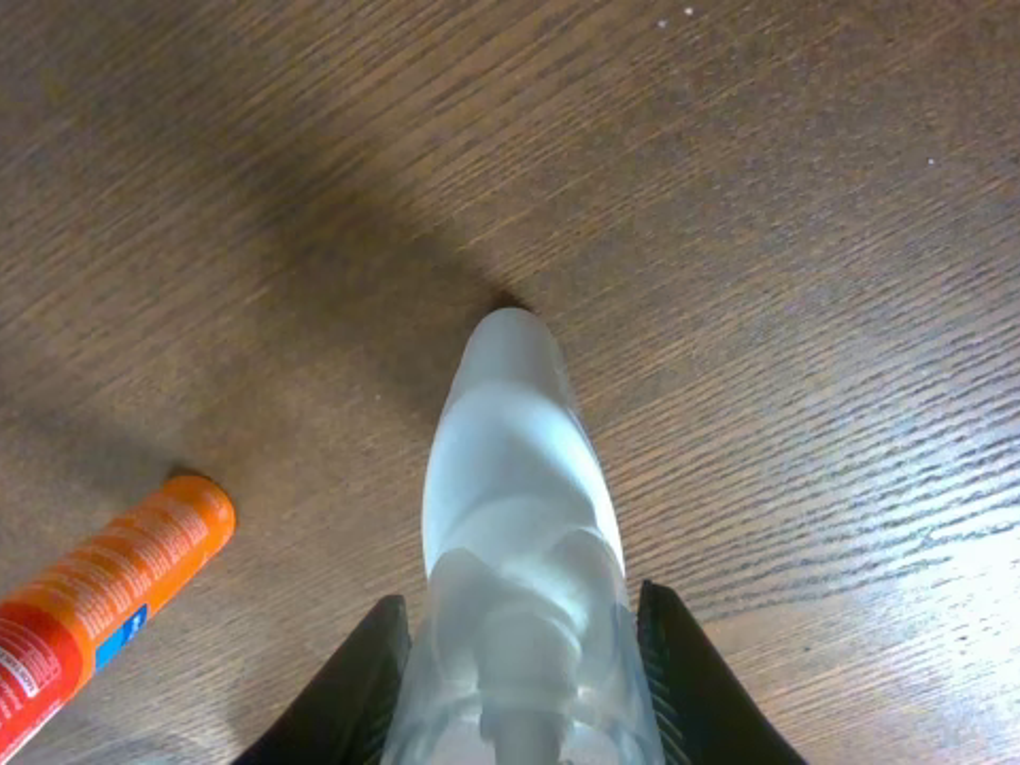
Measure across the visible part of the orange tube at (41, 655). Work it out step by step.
True size ≈ 2.6 cm
Edges: (5, 602), (70, 696)
Size in the image = √((70 - 5)² + (696 - 602)²) = 114 px
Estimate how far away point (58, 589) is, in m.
0.162
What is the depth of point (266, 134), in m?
0.191
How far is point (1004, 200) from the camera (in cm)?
17.3
